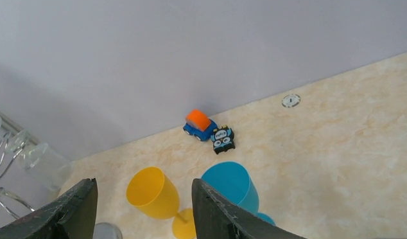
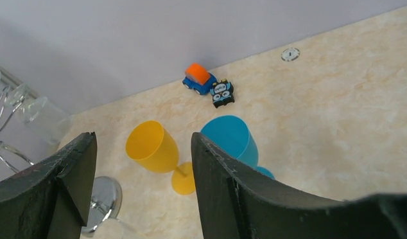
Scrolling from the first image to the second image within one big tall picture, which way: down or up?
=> down
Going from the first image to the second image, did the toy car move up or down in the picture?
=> up
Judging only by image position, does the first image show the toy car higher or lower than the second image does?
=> lower
